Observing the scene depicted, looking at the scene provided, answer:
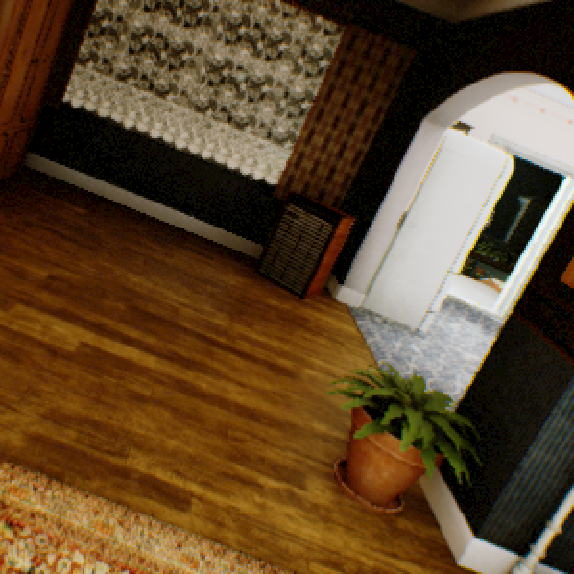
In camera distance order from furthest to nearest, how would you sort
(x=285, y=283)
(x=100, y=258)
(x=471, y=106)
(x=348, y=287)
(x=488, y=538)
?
1. (x=348, y=287)
2. (x=285, y=283)
3. (x=471, y=106)
4. (x=100, y=258)
5. (x=488, y=538)

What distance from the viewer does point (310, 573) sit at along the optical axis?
105 inches

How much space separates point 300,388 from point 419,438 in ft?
3.96

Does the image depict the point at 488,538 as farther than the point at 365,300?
No

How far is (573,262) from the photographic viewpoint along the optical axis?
3193mm

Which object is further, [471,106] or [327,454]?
[471,106]

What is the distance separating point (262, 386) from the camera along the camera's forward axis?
158 inches

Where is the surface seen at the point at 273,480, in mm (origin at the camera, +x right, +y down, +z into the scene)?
(-93, 929, 3129)

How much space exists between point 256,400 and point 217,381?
0.84 feet

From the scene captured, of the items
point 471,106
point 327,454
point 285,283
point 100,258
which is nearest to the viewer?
point 327,454

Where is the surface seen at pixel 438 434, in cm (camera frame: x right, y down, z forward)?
(70, 69, 322)

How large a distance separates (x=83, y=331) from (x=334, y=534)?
1753mm

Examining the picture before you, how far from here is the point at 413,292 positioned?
22.6 feet

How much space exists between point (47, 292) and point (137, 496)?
1.77 metres

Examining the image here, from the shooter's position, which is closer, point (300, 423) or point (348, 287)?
point (300, 423)

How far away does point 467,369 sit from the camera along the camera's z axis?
254 inches

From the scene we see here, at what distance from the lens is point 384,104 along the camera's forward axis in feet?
21.0

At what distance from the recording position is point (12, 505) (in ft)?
6.97

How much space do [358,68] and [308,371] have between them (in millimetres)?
3317

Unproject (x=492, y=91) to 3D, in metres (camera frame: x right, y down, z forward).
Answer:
(1.67, -1.67, 5.38)

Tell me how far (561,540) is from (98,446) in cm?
220

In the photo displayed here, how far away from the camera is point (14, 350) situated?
3.05 meters

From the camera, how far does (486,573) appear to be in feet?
10.8
